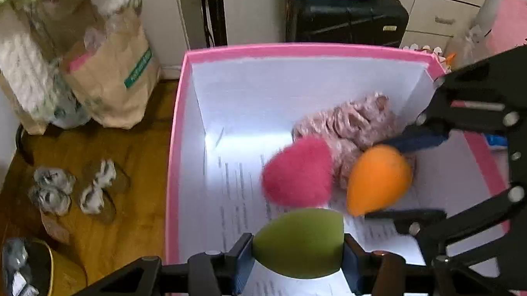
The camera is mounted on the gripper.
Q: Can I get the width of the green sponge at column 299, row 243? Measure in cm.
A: around 4.6cm
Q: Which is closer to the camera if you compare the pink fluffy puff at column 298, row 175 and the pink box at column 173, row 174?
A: the pink box
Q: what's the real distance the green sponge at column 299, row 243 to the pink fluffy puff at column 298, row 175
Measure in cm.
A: around 9.9cm
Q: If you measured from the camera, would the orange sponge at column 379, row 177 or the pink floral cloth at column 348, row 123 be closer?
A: the orange sponge
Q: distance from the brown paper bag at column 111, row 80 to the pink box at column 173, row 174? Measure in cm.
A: around 82.4cm
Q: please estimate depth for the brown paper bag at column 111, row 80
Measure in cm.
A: around 73.7cm
